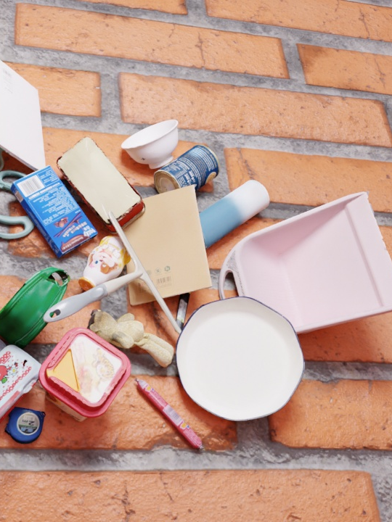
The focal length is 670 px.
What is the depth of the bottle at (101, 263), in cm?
115.9
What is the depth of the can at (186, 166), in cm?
128.1
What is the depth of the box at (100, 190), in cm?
121.3
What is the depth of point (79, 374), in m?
0.965
